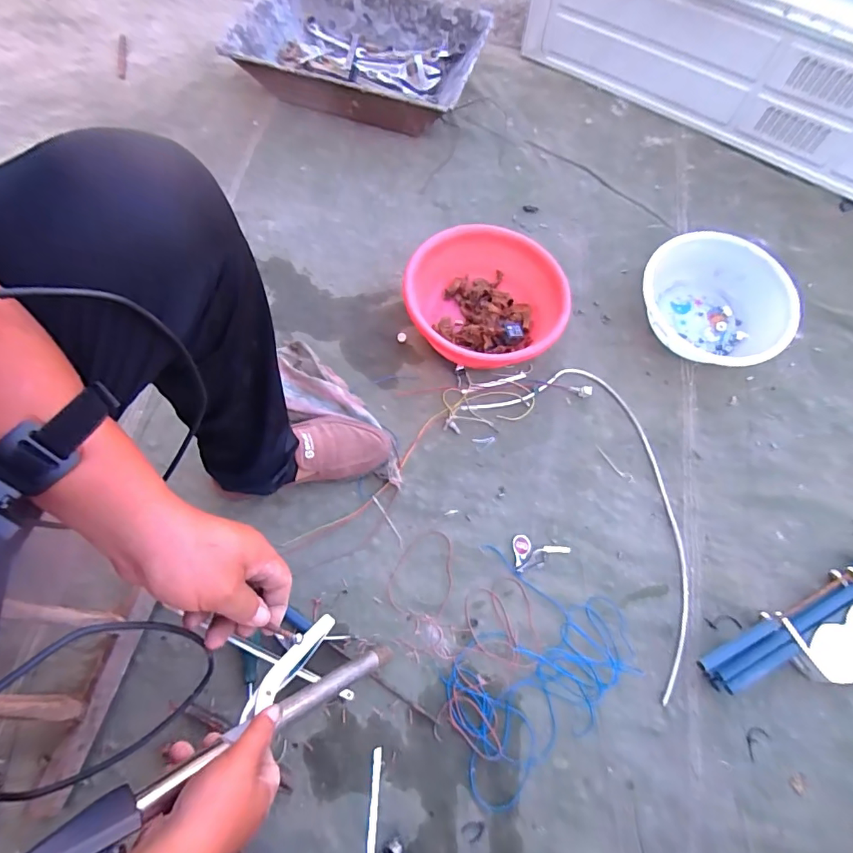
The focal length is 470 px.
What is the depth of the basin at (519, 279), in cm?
78.1
